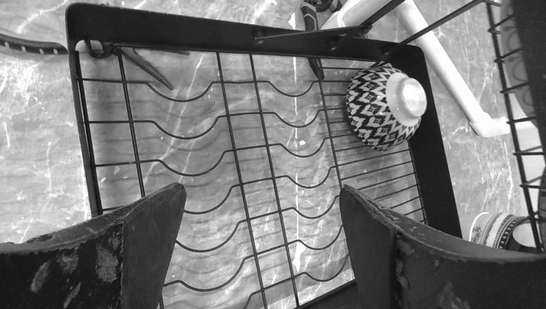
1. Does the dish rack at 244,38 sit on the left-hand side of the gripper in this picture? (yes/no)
yes
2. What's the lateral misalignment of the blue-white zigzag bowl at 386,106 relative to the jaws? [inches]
5.5 inches right
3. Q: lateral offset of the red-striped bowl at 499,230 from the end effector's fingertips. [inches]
12.7 inches right
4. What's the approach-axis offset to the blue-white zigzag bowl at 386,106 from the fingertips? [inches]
~6.9 inches
